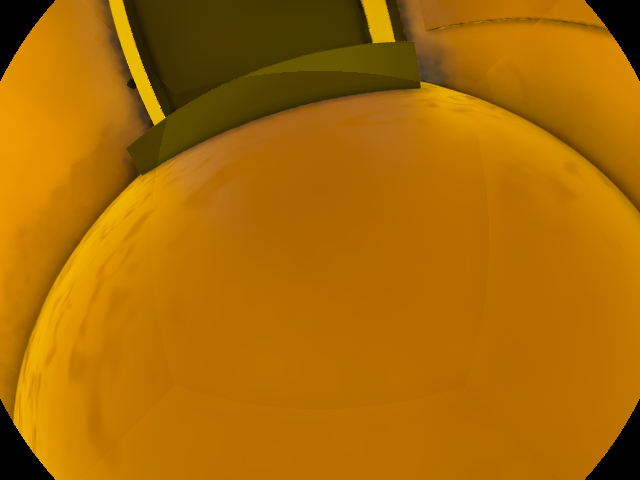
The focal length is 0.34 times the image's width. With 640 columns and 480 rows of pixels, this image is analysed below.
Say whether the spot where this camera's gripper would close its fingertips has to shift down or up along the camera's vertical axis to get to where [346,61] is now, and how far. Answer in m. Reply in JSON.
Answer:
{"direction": "up", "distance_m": 0.160}

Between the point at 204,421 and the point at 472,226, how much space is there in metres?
0.071

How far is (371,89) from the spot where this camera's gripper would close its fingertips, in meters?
0.152

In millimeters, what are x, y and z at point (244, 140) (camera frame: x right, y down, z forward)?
(-62, -81, 156)

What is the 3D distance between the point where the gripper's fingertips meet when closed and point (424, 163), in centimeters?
9.2

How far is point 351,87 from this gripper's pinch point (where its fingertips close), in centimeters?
14.7

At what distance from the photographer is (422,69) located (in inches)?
8.94

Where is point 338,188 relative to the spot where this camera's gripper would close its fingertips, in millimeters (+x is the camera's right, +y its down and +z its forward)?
(-4, 17, -88)

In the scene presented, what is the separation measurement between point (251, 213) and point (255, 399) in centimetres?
5.6

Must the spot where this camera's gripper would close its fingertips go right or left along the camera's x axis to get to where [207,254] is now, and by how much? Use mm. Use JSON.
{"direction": "left", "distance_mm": 44}

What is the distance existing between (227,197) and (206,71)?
37.6cm

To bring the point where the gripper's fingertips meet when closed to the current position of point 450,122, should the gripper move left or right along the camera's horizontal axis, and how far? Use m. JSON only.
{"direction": "right", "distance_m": 0.064}

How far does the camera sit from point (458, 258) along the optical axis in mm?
38

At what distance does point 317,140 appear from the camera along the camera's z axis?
0.106 m

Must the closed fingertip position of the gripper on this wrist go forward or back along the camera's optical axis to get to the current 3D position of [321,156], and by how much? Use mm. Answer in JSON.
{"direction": "back", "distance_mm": 66}

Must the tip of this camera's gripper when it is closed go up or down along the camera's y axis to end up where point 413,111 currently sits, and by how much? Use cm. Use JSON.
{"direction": "up", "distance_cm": 5.3}

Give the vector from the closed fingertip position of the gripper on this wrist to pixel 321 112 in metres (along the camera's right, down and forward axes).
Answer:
(-0.008, -0.075, 0.006)

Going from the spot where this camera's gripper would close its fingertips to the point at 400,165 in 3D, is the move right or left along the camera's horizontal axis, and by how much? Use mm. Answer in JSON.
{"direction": "right", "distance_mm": 19}

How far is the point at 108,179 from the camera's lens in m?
0.227

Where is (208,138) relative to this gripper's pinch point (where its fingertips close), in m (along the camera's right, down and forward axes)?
(-0.159, -0.103, 0.085)
